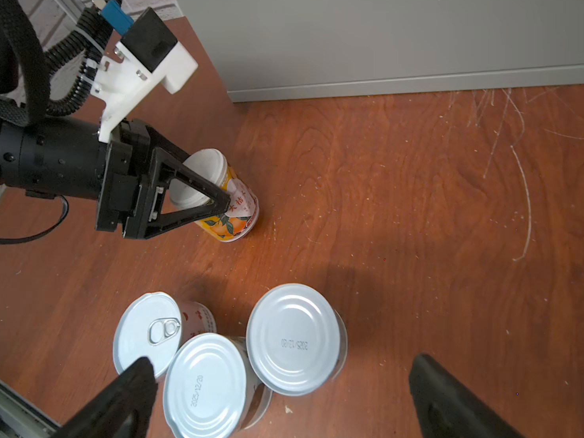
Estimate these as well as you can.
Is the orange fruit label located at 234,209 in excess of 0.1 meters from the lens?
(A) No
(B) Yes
(B) Yes
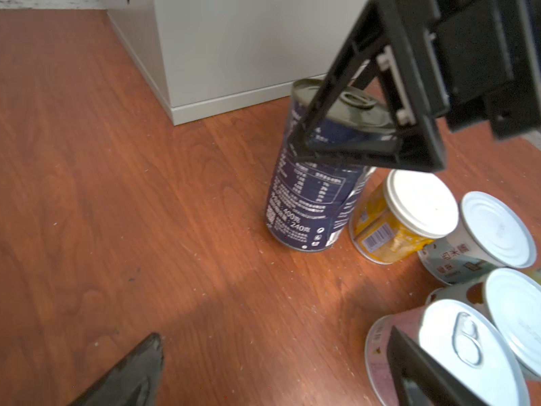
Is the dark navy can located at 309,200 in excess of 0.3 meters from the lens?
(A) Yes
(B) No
(B) No
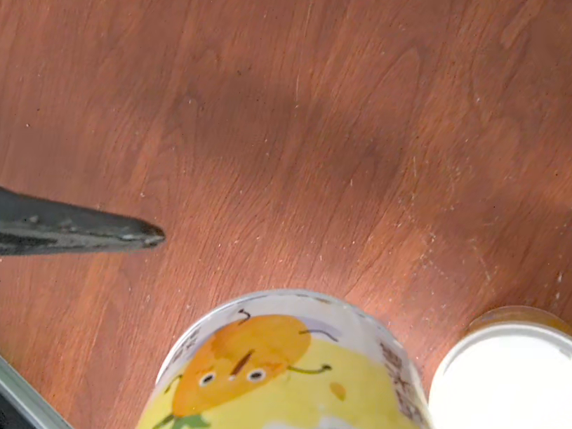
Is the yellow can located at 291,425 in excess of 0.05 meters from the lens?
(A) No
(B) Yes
(B) Yes
